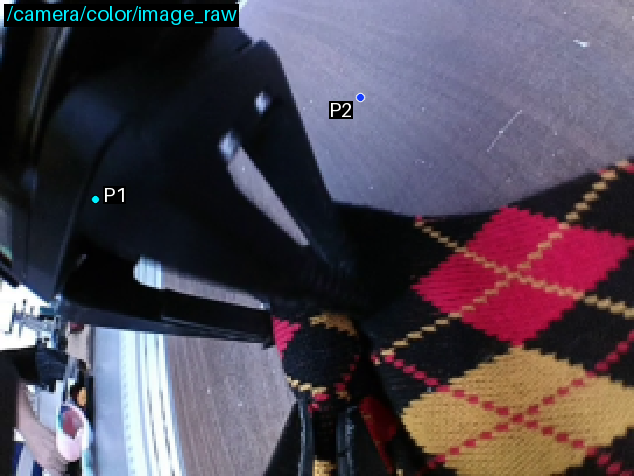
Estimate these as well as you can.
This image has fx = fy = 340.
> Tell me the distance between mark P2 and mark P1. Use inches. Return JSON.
{"answer_in": 5.2}
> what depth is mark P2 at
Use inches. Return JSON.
{"answer_in": 5.8}
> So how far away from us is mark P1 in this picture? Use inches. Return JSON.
{"answer_in": 1.6}
